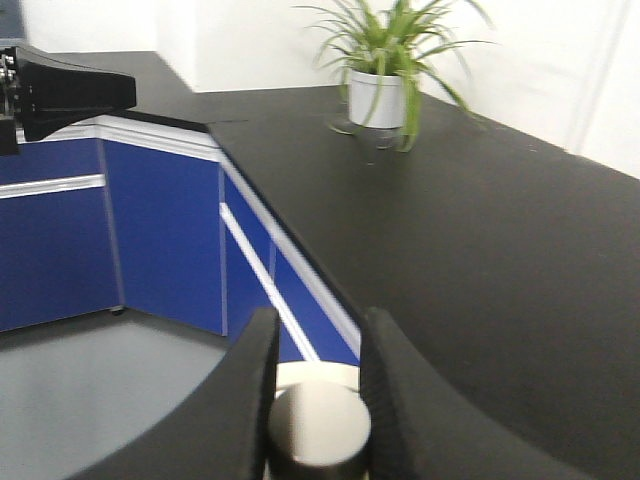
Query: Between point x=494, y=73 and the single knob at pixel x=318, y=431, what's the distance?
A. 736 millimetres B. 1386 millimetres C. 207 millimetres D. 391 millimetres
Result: B.
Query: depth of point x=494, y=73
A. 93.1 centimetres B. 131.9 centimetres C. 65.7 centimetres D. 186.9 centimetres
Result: B.
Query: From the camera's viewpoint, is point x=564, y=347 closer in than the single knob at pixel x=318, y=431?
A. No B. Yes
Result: A.
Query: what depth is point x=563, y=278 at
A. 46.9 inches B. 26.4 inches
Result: B.
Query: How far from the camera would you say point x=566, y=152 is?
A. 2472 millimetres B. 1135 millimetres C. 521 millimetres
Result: B.
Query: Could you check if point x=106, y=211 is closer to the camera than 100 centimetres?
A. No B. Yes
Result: A.
